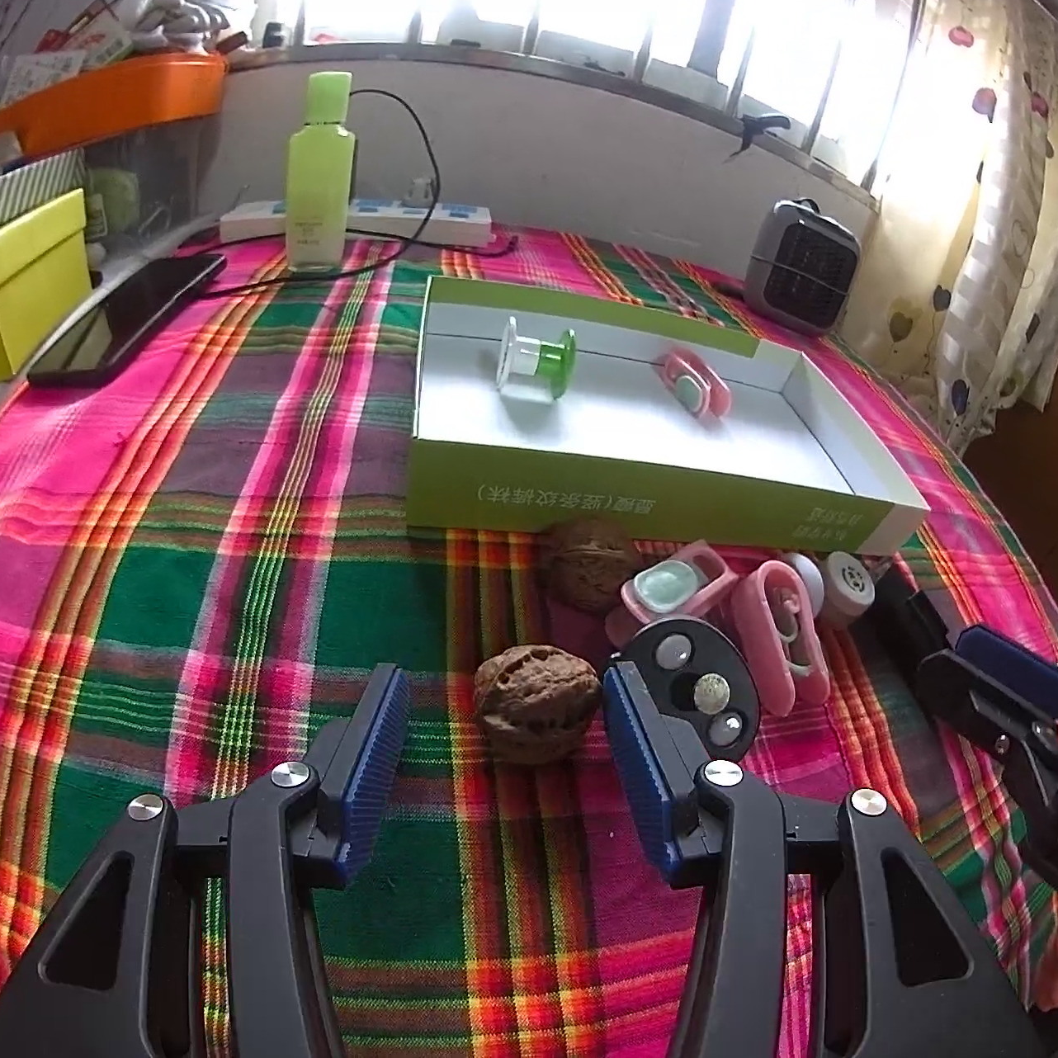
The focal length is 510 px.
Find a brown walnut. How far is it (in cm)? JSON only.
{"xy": [536, 701], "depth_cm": 10.9}
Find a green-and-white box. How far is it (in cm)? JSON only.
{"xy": [638, 506], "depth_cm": 16.7}
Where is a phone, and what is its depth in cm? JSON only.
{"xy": [130, 316], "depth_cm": 22.5}
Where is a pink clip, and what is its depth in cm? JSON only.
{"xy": [696, 386], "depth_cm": 24.4}
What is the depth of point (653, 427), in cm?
23.6
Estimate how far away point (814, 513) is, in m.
0.177
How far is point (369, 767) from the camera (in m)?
0.084
